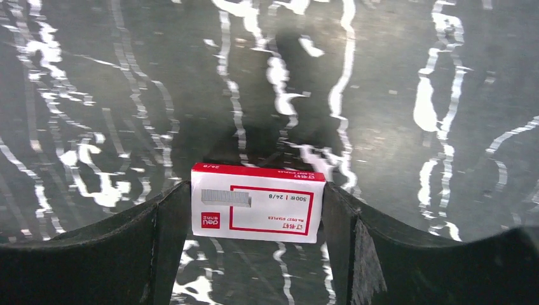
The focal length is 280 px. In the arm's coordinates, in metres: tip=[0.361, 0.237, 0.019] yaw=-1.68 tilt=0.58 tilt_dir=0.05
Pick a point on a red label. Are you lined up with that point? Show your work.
Red label: at (210, 217)
Where the gripper would land: (255, 187)
Offset right in the image ≈ -0.022 m
Offset up in the image ≈ -0.012 m
Image right, in the arm's axes = (cos(yaw), sin(yaw)) = (cos(-1.68), sin(-1.68)) = (-0.109, -0.994)
Image up, in the arm's axes = (-sin(yaw), cos(yaw)) = (0.994, -0.109)
Move = offset right × image right + offset up × image up = -0.022 × (-0.109, -0.994) + (-0.012) × (0.994, -0.109) = (-0.010, 0.023) m
New position = tip + move = (0.361, 0.237) + (-0.010, 0.023) = (0.351, 0.260) m
Distance to move = √((-0.010)² + 0.023²) = 0.025 m
Lined up (within 0.02 m)? 0.025 ≥ 0.02, so no
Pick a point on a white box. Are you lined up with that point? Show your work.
White box: at (253, 203)
Where the gripper would land: (255, 187)
Offset right in the image ≈ 0.000 m
Offset up in the image ≈ -0.004 m
Image right, in the arm's axes = (cos(yaw), sin(yaw)) = (cos(-1.68), sin(-1.68)) = (-0.109, -0.994)
Image up, in the arm's axes = (-sin(yaw), cos(yaw)) = (0.994, -0.109)
Move = offset right × image right + offset up × image up = 0.000 × (-0.109, -0.994) + (-0.004) × (0.994, -0.109) = (-0.004, 0.000) m
New position = tip + move = (0.361, 0.237) + (-0.004, 0.000) = (0.357, 0.237) m
Distance to move = √((-0.004)² + 0.000²) = 0.004 m
Lined up (within 0.02 m)? 0.004 < 0.02, so yes
